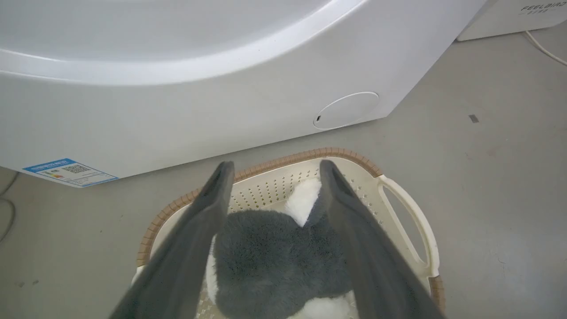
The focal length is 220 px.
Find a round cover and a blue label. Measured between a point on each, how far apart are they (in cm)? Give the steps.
Round cover: pixel (345, 109), depth ~ 36.4 cm
Blue label: pixel (66, 170), depth ~ 32.0 cm
Offset in the image plane ~ 44.8 cm
Depth offset = 36.4 - 32.0 = 4.4 cm
Total distance = sqrt(offset in the image plane**2 + depth offset**2) = sqrt(44.8**2 + 4.4**2) = 45.0 cm
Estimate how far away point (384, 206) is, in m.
0.271
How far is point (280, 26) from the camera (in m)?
0.210
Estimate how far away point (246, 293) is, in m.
0.239
